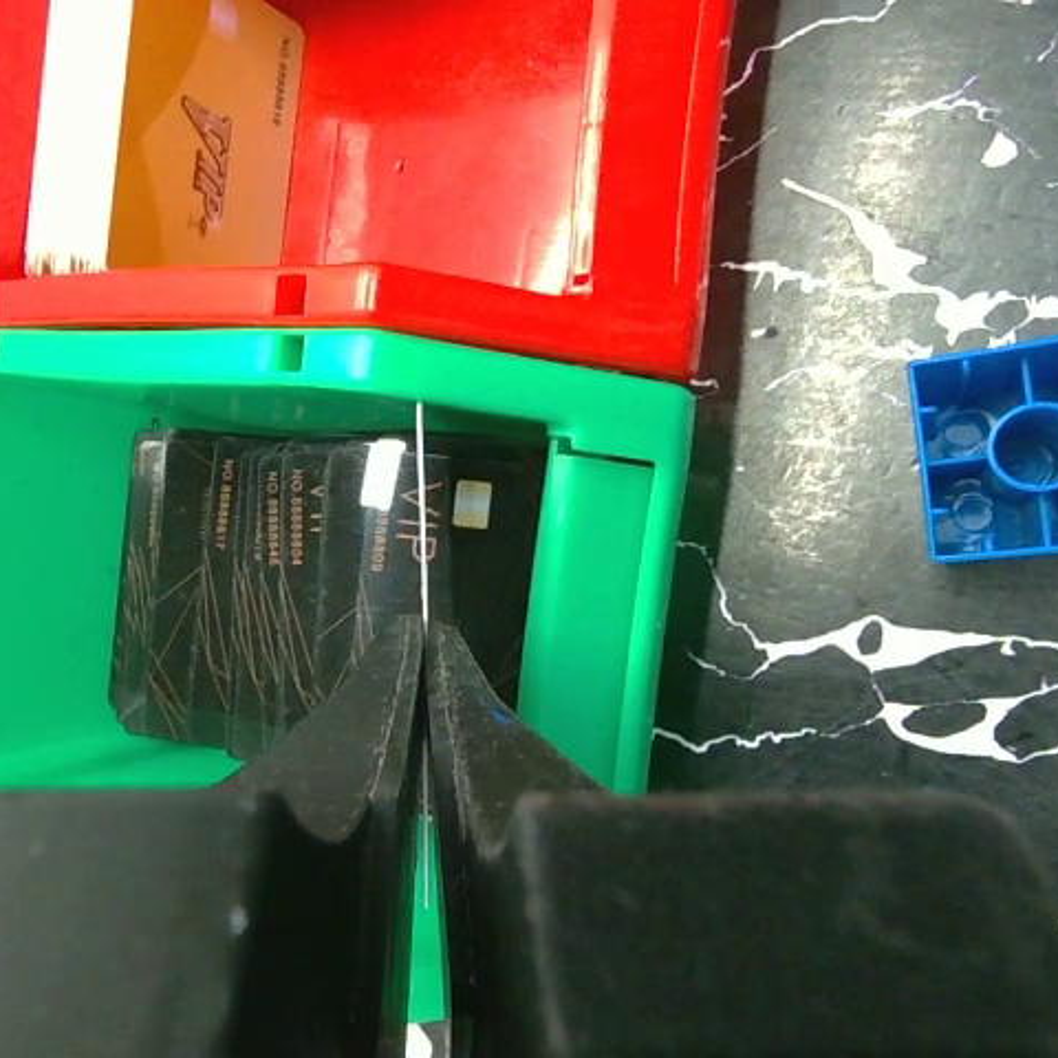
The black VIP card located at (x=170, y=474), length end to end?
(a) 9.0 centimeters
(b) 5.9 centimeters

a

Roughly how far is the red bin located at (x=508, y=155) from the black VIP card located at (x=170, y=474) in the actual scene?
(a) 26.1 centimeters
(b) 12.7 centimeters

b

